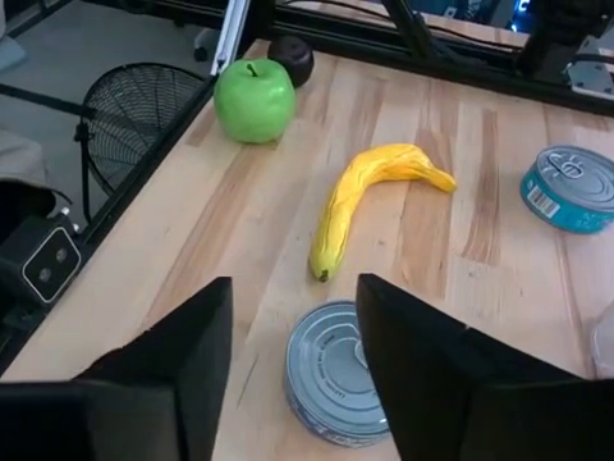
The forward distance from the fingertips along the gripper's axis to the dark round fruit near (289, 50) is 405 millimetres.
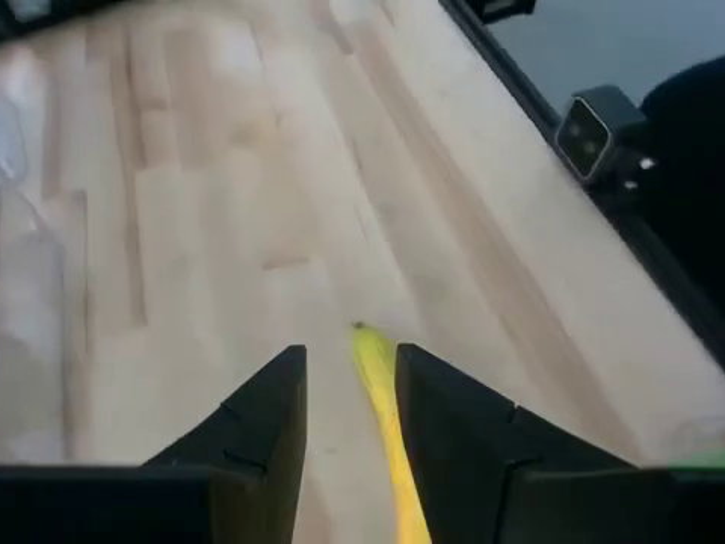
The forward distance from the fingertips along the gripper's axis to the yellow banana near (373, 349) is 153 millimetres.
